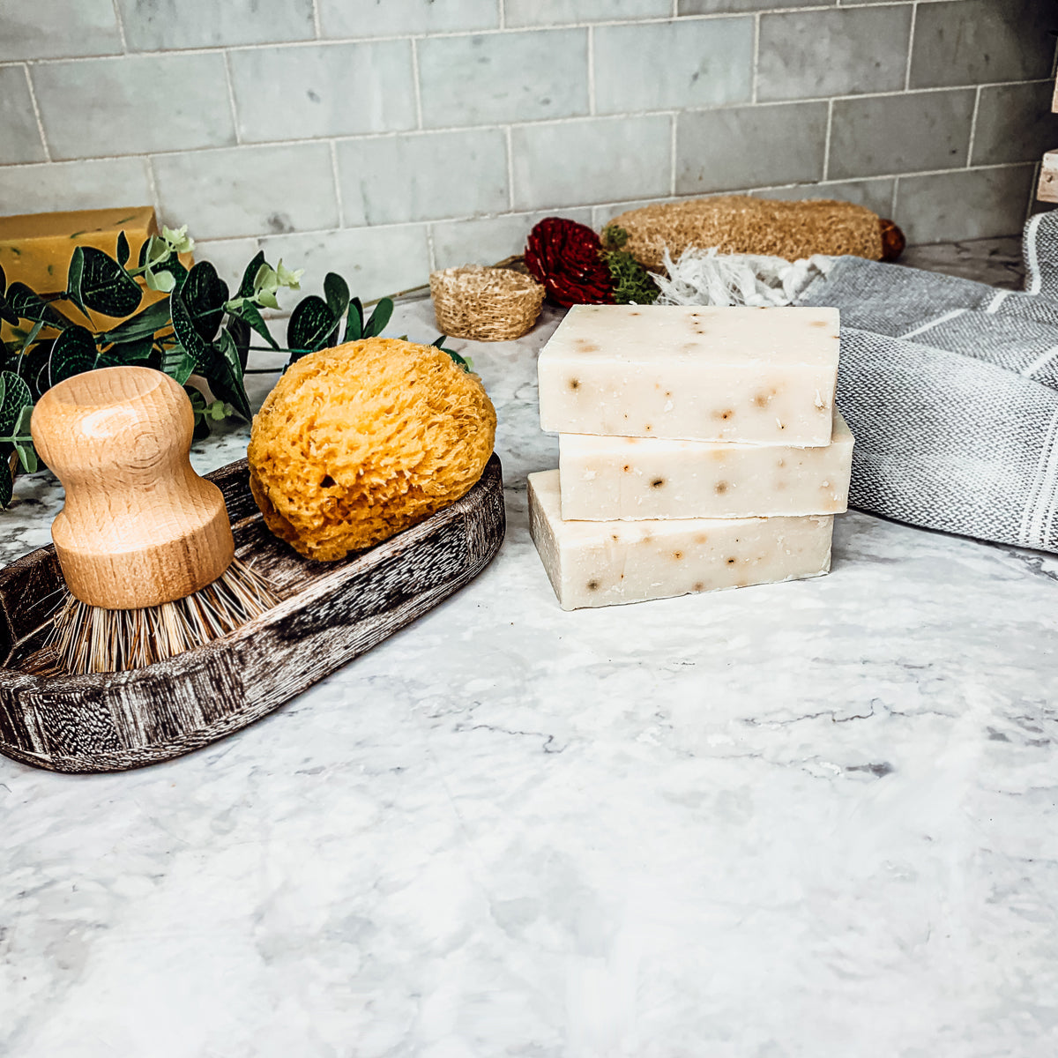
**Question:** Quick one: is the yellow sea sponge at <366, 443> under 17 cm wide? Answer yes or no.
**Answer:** yes

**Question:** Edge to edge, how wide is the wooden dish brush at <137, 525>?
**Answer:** approximately 5.3 cm

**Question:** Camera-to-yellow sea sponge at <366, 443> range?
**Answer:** approximately 48.5 cm

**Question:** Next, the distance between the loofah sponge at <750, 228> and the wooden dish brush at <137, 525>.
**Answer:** approximately 38.7 cm

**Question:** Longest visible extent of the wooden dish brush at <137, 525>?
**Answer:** approximately 9.0 cm

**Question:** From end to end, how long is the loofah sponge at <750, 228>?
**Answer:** approximately 13.5 cm

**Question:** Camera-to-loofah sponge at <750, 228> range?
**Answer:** approximately 73.0 cm

